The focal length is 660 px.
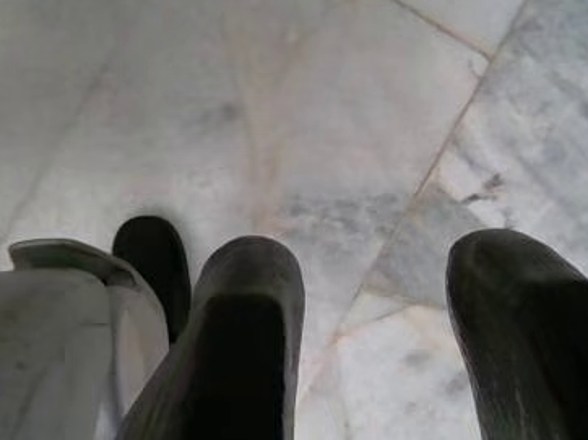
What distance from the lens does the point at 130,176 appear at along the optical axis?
617mm

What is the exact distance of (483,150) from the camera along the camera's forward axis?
2.121 feet

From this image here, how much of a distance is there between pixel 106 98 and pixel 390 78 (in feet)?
0.876

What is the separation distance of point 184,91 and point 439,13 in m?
0.253

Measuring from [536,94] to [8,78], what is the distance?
49.8 centimetres

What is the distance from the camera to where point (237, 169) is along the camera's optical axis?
627mm

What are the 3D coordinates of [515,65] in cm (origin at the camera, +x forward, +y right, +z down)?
(64.6, 21.3, -14.8)

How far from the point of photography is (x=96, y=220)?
0.613 m

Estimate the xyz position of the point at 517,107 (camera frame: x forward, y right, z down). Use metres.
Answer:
(0.648, 0.216, -0.108)

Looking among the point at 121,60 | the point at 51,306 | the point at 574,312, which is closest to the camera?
the point at 574,312

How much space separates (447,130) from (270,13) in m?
0.201

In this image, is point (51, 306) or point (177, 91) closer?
point (51, 306)

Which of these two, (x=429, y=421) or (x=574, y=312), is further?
(x=429, y=421)

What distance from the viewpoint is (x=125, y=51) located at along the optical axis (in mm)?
609

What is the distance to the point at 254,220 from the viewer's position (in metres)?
0.632

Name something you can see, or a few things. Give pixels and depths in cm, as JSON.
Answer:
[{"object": "floor", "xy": [371, 34], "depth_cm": 63.1}]

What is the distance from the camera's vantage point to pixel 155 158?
2.027 ft

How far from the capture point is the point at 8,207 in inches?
23.81
